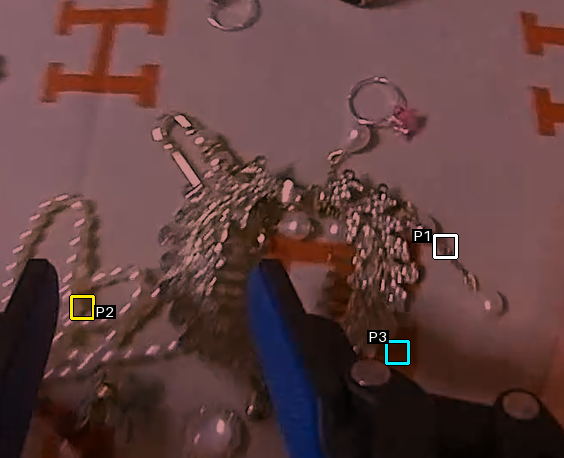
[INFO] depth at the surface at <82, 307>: 0.162 m.
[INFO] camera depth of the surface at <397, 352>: 0.152 m.
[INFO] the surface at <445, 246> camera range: 0.155 m.
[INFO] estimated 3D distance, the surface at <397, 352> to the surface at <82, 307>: 0.100 m.
